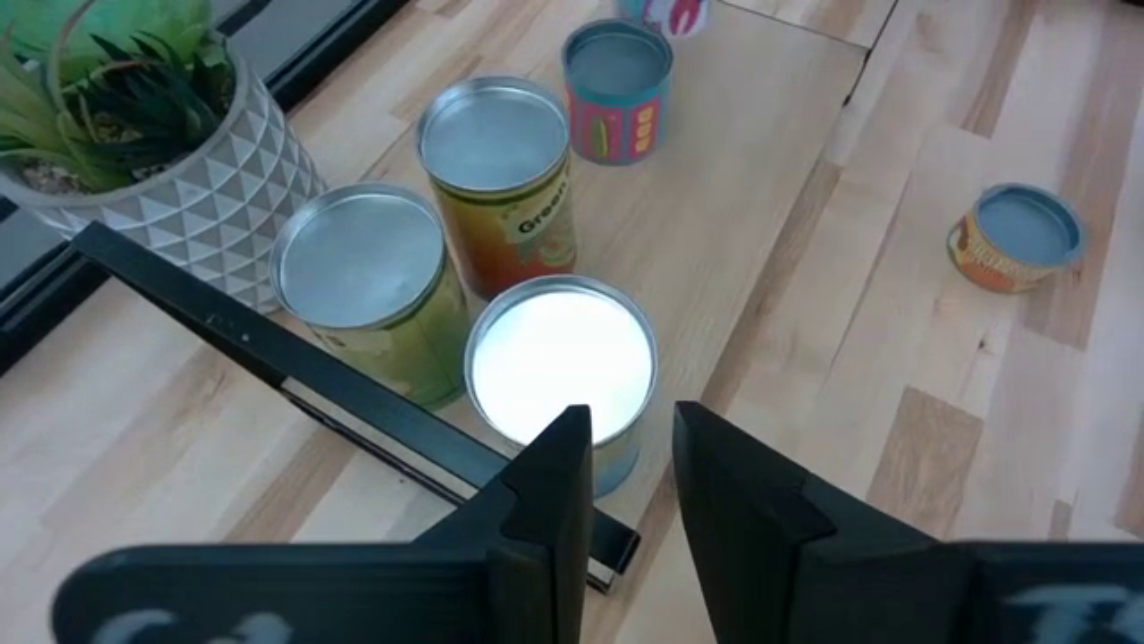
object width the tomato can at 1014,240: 7.3 cm
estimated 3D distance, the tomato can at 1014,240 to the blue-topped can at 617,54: 27.5 cm
